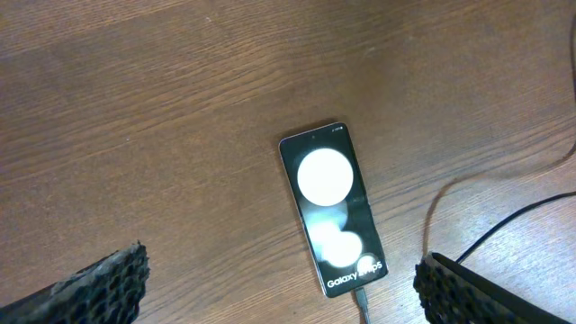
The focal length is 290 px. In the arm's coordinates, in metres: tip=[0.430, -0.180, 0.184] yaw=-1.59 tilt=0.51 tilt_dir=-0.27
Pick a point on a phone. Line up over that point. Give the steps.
Phone: at (317, 151)
Going straight down, the gripper lands at: (260, 204)
Gap right in the picture ≈ 0.054 m
Gap up in the picture ≈ 0.052 m
Picture right, in the arm's axes = (cos(yaw), sin(yaw)) = (cos(-1.59), sin(-1.59)) = (-0.019, -1.000)
Picture up, in the arm's axes = (-sin(yaw), cos(yaw)) = (1.000, -0.019)
Move = gap right × picture right + gap up × picture up = 0.054 × (-0.019, -1.000) + 0.052 × (1.000, -0.019) = (0.051, -0.055) m
Goal = tip + move = (0.430, -0.180) + (0.051, -0.055) = (0.481, -0.235) m
Length of the move = √(0.051² + (-0.055)²) = 0.075 m
Lined up to begin with (within 0.02 m)? 0.075 ≥ 0.02, so no
